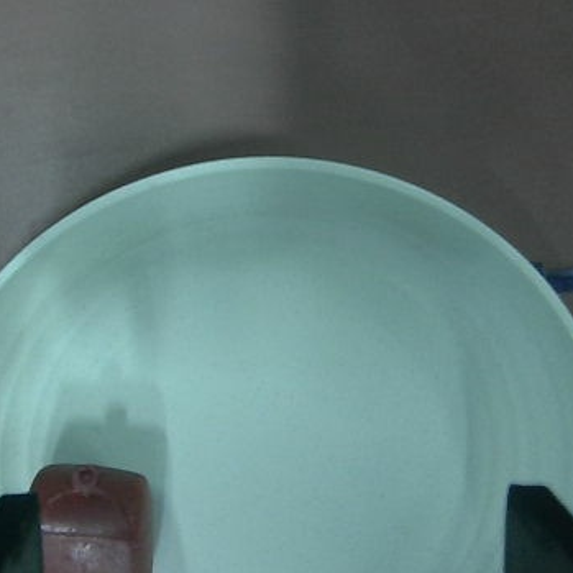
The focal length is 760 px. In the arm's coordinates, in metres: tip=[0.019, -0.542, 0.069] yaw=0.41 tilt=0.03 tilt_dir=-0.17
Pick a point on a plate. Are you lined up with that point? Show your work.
Plate: pixel (329, 365)
Going straight down, the gripper lands at: (245, 396)
Offset right in the image ≈ 0.026 m
Offset up in the image ≈ 0.009 m
Image right, in the arm's axes = (cos(yaw), sin(yaw)) = (cos(0.41), sin(0.41)) = (0.917, 0.399)
Image up, in the arm's axes = (-sin(yaw), cos(yaw)) = (-0.399, 0.917)
Move = offset right · image right + offset up · image up = 0.026 · (0.917, 0.399) + 0.009 · (-0.399, 0.917) = (0.020, 0.019) m
Goal = tip + move = (0.019, -0.542) + (0.020, 0.019) = (0.039, -0.523) m
Distance to move = √(0.020² + 0.019²) = 0.028 m
Lined up (within 0.02 m)? 0.028 ≥ 0.02, so no
